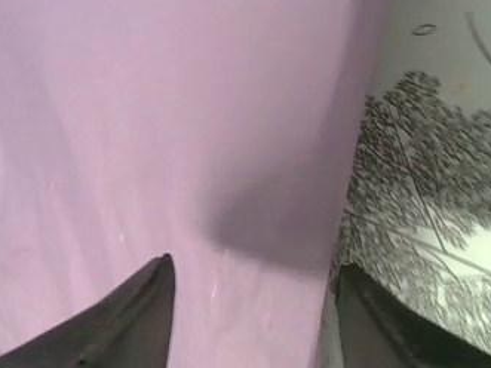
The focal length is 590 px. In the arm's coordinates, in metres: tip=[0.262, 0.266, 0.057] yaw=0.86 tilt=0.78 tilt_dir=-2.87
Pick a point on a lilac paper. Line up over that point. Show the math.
Lilac paper: at (128, 31)
Going straight down, the gripper lands at: (318, 231)
Error right in the picture: about -0.061 m
Error up in the picture: about 0.051 m
Picture right, in the arm's axes = (cos(yaw), sin(yaw)) = (cos(0.86), sin(0.86)) = (0.652, 0.758)
Picture up, in the arm's axes = (-sin(yaw), cos(yaw)) = (-0.758, 0.652)
Move = error right * picture right + error up * picture up = -0.061 * (0.652, 0.758) + 0.051 * (-0.758, 0.652) = (-0.078, -0.013) m
Target = tip + move = (0.262, 0.266) + (-0.078, -0.013) = (0.184, 0.253) m
Length of the move = sqrt((-0.078)^2 + (-0.013)^2) = 0.079 m
Lined up already (within 0.02 m)? 0.079 >= 0.02, so no
